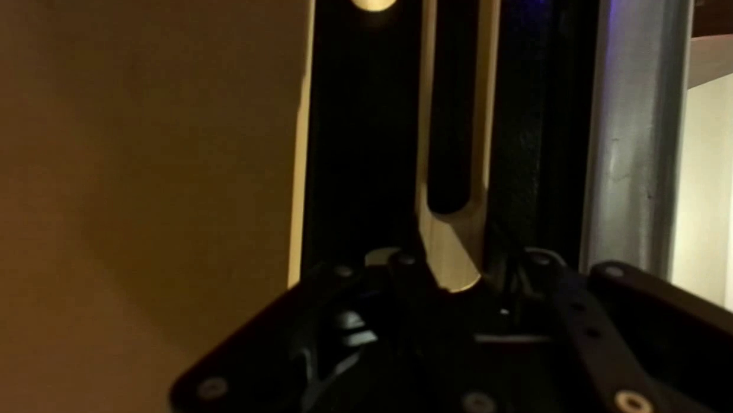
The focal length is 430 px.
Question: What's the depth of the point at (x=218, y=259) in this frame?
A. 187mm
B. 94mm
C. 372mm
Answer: A. 187mm

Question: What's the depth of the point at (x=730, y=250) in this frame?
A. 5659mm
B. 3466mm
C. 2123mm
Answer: C. 2123mm

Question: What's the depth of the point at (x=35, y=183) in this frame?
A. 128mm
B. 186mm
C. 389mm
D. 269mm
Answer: B. 186mm

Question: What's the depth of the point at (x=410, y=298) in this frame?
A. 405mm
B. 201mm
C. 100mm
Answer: C. 100mm

